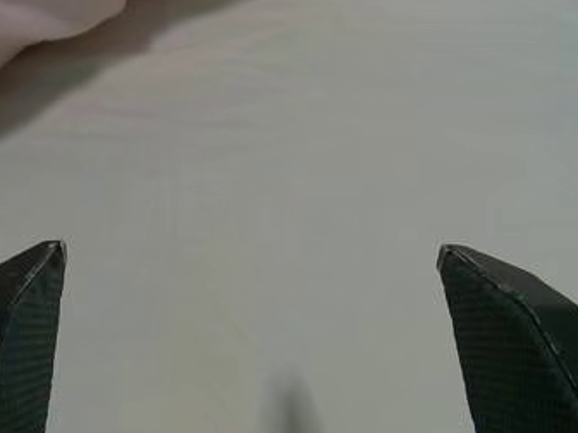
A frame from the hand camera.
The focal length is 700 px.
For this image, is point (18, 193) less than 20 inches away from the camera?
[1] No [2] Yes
[2]

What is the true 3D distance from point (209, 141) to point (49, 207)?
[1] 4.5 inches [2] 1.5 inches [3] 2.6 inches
[3]

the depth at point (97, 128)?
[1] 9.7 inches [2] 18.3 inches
[1]

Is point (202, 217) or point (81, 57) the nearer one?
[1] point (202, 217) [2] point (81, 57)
[1]

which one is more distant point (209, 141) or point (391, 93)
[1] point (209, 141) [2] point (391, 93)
[2]

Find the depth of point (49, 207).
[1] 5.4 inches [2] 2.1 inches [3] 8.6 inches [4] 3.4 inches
[3]

